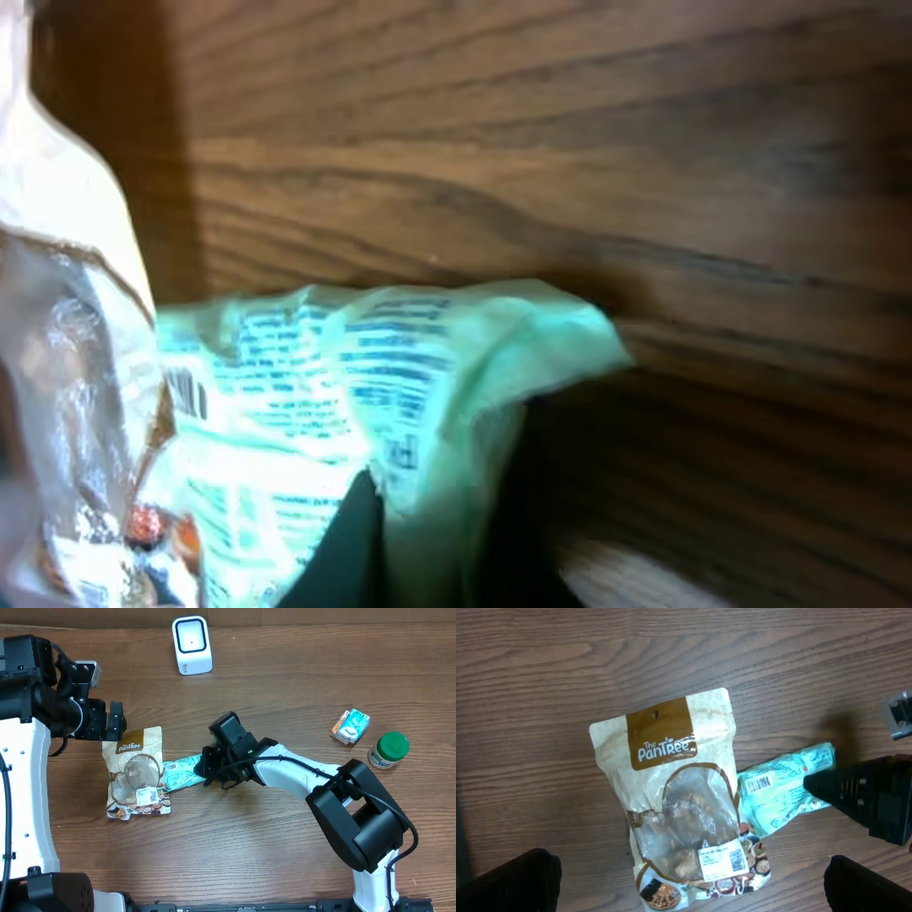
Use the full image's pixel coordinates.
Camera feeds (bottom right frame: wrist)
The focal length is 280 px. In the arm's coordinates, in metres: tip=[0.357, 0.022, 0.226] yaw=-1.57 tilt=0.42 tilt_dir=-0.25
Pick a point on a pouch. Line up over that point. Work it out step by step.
Pouch: pixel (682, 800)
Spot straight below the gripper: (668, 788)
Gap right in the image ≈ 0.014 m
Gap up in the image ≈ -0.013 m
Image right, in the arm's axes = (cos(yaw), sin(yaw)) = (cos(-1.57), sin(-1.57)) = (0.001, -1.000)
Image up, in the arm's axes = (-sin(yaw), cos(yaw)) = (1.000, 0.001)
Move = gap right × image right + gap up × image up = 0.014 × (0.001, -1.000) + (-0.013) × (1.000, 0.001) = (-0.013, -0.014) m
Target = tip + move = (0.357, 0.022) + (-0.013, -0.014) = (0.344, 0.008) m
Distance to move = √((-0.013)² + (-0.014)²) = 0.019 m
Lined up already (within 0.02 m)? 0.019 < 0.02, so yes
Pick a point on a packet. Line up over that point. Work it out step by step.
Packet: pixel (782, 786)
Spot straight below the gripper: (668, 788)
Gap right in the image ≈ 0.127 m
Gap up in the image ≈ 0.001 m
Image right, in the arm's axes = (cos(yaw), sin(yaw)) = (cos(-1.57), sin(-1.57)) = (0.001, -1.000)
Image up, in the arm's axes = (-sin(yaw), cos(yaw)) = (1.000, 0.001)
Move = gap right × image right + gap up × image up = 0.127 × (0.001, -1.000) + 0.001 × (1.000, 0.001) = (0.001, -0.127) m
Target = tip + move = (0.357, 0.022) + (0.001, -0.127) = (0.358, -0.105) m
Distance to move = √(0.001² + (-0.127)²) = 0.127 m
Lined up already (within 0.02 m)? 0.127 ≥ 0.02, so no
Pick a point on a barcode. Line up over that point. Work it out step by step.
Barcode: pixel (759, 783)
Spot straight below the gripper: (668, 788)
Gap right in the image ≈ 0.101 m
Gap up in the image ≈ 0.004 m
Image right, in the arm's axes = (cos(yaw), sin(yaw)) = (cos(-1.57), sin(-1.57)) = (0.001, -1.000)
Image up, in the arm's axes = (-sin(yaw), cos(yaw)) = (1.000, 0.001)
Move = gap right × image right + gap up × image up = 0.101 × (0.001, -1.000) + 0.004 × (1.000, 0.001) = (0.004, -0.101) m
Target = tip + move = (0.357, 0.022) + (0.004, -0.101) = (0.361, -0.079) m
Distance to move = √(0.004² + (-0.101)²) = 0.101 m
Lined up already (within 0.02 m)? 0.101 ≥ 0.02, so no
